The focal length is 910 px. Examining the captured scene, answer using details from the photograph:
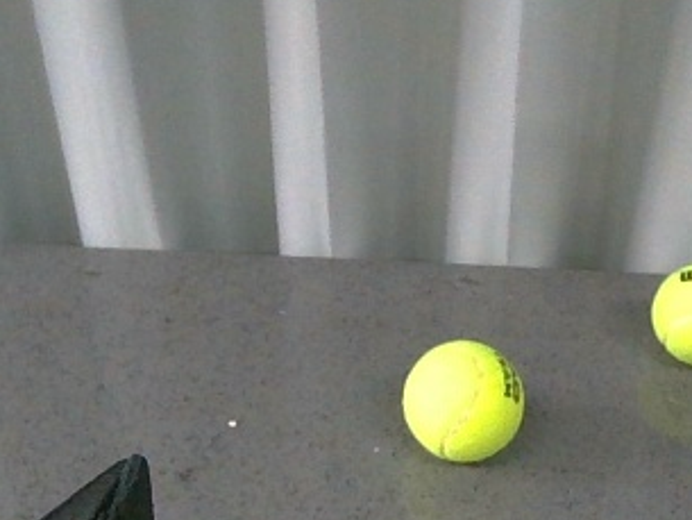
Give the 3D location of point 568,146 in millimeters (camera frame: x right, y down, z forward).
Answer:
(164, -83, 659)

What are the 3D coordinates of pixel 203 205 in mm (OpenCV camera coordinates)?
(-111, -42, 731)

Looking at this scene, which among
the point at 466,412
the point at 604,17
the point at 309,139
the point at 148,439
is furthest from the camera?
the point at 309,139

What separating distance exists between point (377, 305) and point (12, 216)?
319 millimetres

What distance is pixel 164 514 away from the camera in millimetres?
469

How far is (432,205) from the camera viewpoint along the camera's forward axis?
70.3 centimetres

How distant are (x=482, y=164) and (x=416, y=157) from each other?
0.05 metres

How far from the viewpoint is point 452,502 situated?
1.554ft

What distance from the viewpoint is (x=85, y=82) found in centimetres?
66.3

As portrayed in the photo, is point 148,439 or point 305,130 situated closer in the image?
point 148,439

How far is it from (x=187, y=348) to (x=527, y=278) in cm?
26.1

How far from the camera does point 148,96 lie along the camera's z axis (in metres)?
0.67

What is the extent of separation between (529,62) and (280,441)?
12.10 inches

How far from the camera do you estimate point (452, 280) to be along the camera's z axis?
0.68 meters

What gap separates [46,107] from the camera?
70.0cm

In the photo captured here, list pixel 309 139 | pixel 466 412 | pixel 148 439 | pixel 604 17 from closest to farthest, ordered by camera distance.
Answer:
pixel 466 412, pixel 148 439, pixel 604 17, pixel 309 139

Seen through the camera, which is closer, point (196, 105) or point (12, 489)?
point (12, 489)

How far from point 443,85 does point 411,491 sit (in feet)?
0.99

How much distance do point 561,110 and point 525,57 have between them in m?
0.05

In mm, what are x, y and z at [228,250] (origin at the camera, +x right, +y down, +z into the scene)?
(-94, -7, 746)

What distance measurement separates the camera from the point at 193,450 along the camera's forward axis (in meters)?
0.51

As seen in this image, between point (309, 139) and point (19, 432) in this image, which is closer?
point (19, 432)

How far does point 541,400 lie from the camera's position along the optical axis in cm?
55.2
